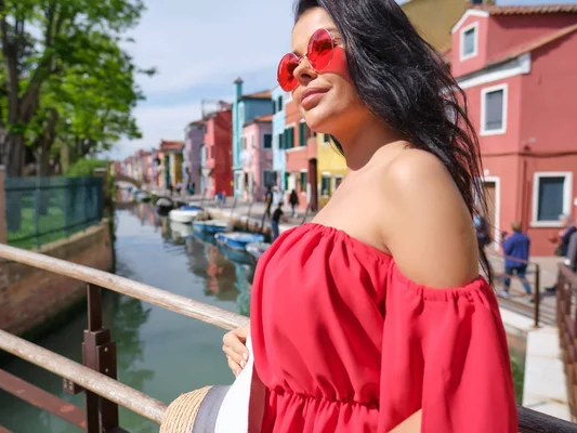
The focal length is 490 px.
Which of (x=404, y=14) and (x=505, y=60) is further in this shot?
(x=505, y=60)

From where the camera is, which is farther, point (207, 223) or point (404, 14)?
point (207, 223)

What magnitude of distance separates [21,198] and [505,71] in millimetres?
12141

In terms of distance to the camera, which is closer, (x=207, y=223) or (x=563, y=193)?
(x=563, y=193)

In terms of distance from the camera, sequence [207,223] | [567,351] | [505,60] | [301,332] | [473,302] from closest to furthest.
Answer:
[473,302] < [301,332] < [567,351] < [505,60] < [207,223]

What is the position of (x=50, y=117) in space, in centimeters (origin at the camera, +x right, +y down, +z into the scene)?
(-884, -368, 1816)

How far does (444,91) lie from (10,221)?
9.54m

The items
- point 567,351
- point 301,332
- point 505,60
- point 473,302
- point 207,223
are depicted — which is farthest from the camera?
point 207,223

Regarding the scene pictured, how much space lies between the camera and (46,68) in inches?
528

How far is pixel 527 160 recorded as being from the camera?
522 inches

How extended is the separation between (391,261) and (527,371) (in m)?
6.21

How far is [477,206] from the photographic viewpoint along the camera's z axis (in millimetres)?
1223

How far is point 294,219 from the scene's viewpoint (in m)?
22.5

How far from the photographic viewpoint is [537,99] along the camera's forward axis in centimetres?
1300

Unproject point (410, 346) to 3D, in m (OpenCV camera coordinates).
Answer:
(0.20, 0.21, 0.80)

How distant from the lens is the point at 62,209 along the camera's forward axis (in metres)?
11.5

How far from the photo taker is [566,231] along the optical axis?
9.43m

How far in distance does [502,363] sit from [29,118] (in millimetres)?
15591

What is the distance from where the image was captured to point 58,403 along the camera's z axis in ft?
6.52

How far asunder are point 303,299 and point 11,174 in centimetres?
1474

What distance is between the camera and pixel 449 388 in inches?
30.2

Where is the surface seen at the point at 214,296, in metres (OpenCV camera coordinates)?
(-2.13, 2.30, 14.26)

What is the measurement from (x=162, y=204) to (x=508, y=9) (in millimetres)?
27761
